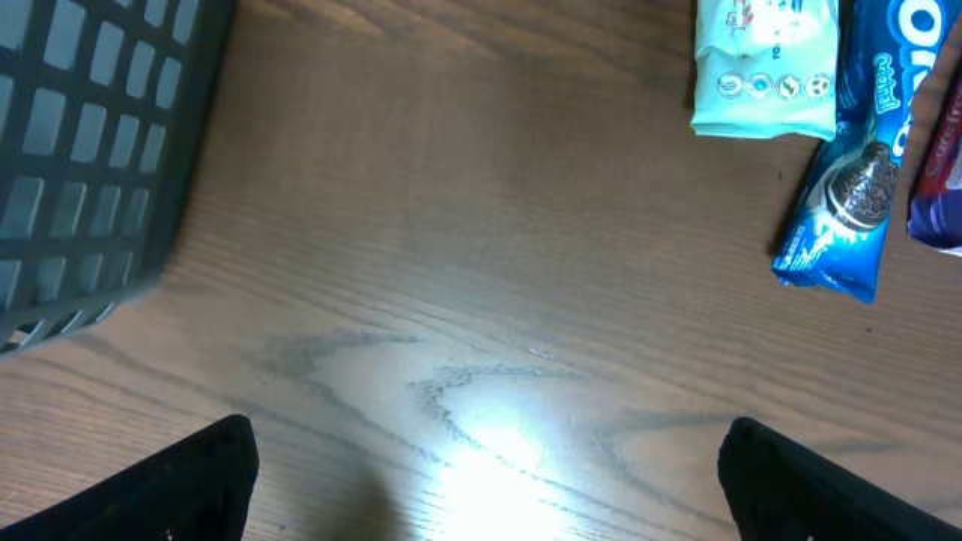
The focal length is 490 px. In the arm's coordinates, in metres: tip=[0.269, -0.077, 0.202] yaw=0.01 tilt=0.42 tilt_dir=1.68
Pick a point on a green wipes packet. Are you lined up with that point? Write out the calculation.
Green wipes packet: at (767, 42)
Going straight down, the gripper lands at: (496, 312)
Error right in the image ≈ 0.144 m
Error up in the image ≈ 0.152 m
Image right, in the arm's axes = (cos(yaw), sin(yaw)) = (cos(0.01), sin(0.01)) = (1.000, 0.010)
Image up, in the arm's axes = (-sin(yaw), cos(yaw)) = (-0.010, 1.000)
Move = error right * image right + error up * image up = 0.144 * (1.000, 0.010) + 0.152 * (-0.010, 1.000) = (0.142, 0.153) m
New position = tip + move = (0.269, -0.077) + (0.142, 0.153) = (0.411, 0.076) m
Length of the move = sqrt(0.142^2 + 0.153^2) = 0.209 m
Lined up (within 0.02 m)? 0.209 >= 0.02, so no
